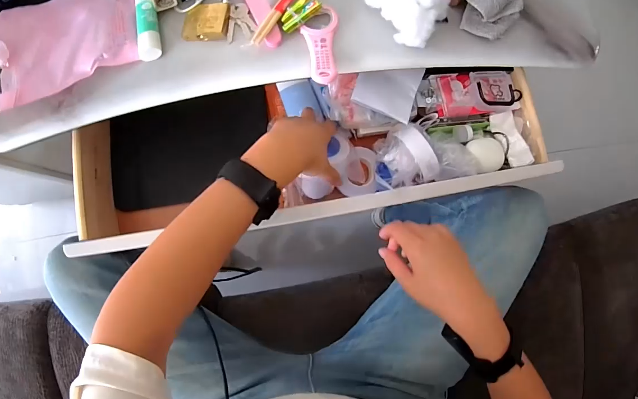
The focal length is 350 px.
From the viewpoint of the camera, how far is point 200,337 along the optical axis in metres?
0.426

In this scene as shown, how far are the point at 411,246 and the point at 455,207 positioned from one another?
0.264 m

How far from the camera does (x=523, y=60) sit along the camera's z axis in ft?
1.212

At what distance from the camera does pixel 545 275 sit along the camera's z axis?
1.587 ft

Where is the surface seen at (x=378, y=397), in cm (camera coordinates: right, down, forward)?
(7.6, 24.7, 37.9)

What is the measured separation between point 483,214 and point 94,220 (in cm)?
55.2

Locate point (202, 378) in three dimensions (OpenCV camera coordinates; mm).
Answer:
(-151, 235, 393)

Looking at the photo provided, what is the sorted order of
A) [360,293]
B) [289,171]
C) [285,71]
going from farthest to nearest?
[360,293] → [285,71] → [289,171]

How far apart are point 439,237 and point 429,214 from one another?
29.8cm

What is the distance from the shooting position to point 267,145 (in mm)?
304

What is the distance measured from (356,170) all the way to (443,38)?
0.662ft

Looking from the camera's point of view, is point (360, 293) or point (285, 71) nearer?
point (285, 71)

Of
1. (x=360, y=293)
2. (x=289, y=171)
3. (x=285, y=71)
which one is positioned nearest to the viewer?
(x=289, y=171)

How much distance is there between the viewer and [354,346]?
44.9 centimetres

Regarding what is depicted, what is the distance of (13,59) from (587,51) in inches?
31.57

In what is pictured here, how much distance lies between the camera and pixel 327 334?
21.48 inches

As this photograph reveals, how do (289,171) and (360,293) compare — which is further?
(360,293)

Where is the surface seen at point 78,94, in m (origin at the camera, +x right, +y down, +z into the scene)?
(-0.288, -0.127, 0.328)

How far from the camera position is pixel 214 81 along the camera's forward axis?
0.346 m

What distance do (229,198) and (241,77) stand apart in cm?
15.3

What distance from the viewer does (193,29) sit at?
0.332m

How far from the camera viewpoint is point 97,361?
0.177 metres
